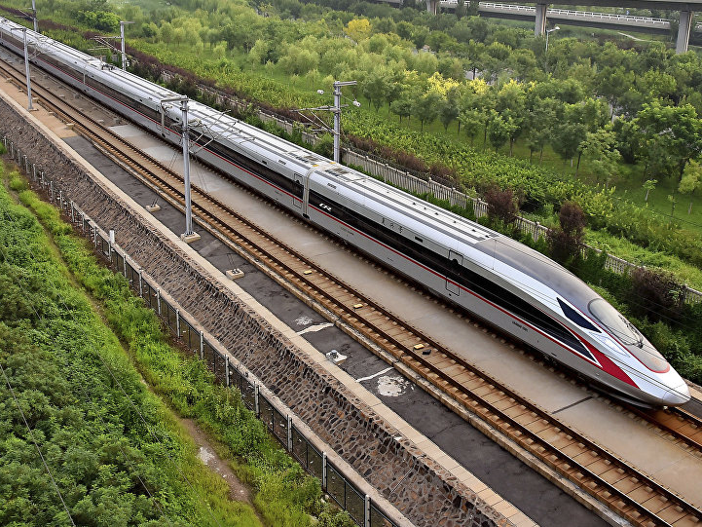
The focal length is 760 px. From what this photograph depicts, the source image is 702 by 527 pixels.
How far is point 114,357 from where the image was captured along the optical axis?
75.3 ft

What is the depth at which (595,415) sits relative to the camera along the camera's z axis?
69.3ft

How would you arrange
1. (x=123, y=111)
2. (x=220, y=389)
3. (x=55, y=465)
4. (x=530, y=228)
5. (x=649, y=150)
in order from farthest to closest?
(x=123, y=111) > (x=649, y=150) > (x=530, y=228) > (x=220, y=389) > (x=55, y=465)

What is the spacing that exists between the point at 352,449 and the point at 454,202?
19157 millimetres

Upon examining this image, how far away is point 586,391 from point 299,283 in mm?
11170

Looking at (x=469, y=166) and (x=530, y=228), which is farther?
(x=469, y=166)

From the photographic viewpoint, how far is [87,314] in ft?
85.0

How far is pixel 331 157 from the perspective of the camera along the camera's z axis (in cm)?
4262

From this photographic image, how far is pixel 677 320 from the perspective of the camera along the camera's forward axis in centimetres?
2569

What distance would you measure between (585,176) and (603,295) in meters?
18.4

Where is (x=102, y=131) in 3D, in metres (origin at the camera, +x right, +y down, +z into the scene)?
(-16.08, -8.51, 49.27)

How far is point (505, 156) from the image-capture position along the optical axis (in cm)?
4636

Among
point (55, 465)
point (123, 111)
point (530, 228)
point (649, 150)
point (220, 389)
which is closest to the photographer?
point (55, 465)

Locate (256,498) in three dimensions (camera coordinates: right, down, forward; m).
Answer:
(-2.23, 5.55, 18.01)

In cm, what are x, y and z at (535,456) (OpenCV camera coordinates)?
(460, 482, 1908)

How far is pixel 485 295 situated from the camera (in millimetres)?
24473

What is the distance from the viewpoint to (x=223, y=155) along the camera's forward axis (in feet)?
132

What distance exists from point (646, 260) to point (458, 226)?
9560 mm

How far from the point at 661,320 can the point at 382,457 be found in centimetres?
1230

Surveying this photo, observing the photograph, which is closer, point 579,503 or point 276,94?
point 579,503

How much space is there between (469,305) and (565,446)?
6.87 metres

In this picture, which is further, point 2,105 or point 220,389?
point 2,105

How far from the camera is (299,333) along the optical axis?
24.9m
